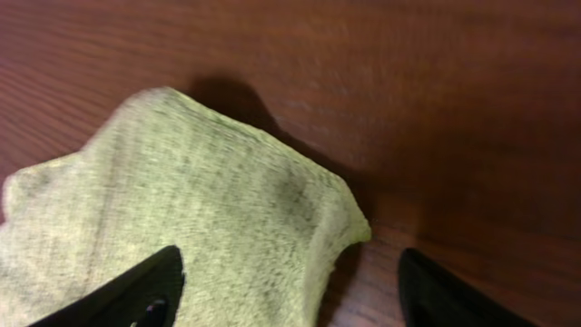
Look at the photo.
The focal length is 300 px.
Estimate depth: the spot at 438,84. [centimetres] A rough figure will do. Approx. 10 cm
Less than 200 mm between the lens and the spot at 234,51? Yes
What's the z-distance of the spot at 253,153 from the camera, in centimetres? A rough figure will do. Approx. 13 cm
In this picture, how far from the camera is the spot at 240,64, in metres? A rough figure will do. Approx. 0.13 m
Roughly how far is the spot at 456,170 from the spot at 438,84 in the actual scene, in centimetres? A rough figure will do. Approx. 3 cm
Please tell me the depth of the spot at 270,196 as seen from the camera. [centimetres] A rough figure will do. Approx. 13 cm
